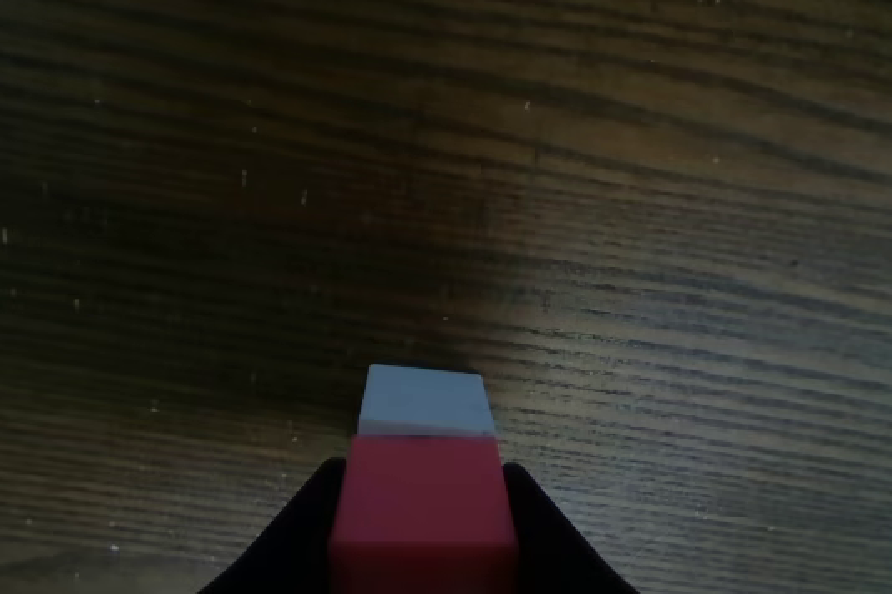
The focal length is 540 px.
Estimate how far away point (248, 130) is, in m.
0.11
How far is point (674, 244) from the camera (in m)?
0.12
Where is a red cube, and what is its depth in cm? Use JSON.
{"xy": [421, 533], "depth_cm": 7.4}
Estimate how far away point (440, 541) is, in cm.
7.3
